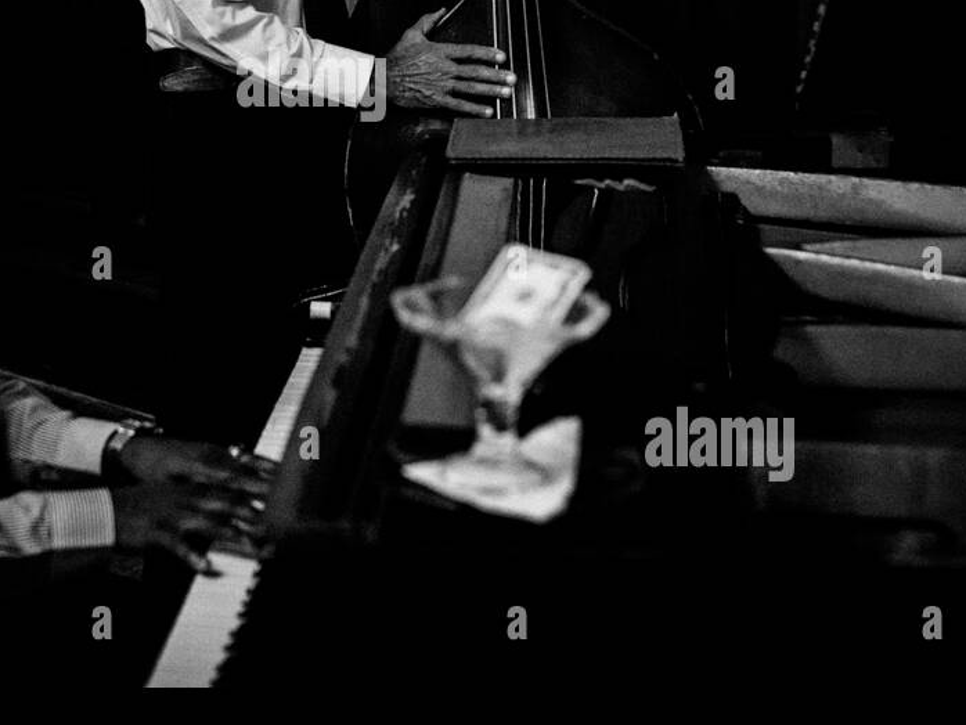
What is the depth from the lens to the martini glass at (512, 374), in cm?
139.9
